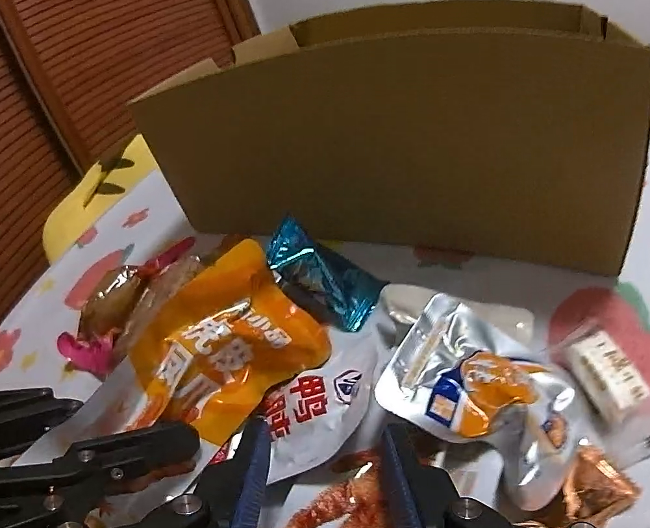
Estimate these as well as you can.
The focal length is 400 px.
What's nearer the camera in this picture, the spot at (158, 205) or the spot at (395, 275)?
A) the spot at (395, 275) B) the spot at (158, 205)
A
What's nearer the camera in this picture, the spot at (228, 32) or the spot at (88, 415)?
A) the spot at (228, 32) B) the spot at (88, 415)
B
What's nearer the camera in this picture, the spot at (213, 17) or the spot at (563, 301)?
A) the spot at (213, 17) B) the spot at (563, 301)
B
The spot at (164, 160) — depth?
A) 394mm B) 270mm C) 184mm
B
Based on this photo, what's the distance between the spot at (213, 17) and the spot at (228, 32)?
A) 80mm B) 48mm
A
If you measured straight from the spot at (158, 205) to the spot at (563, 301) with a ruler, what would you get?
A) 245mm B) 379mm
B
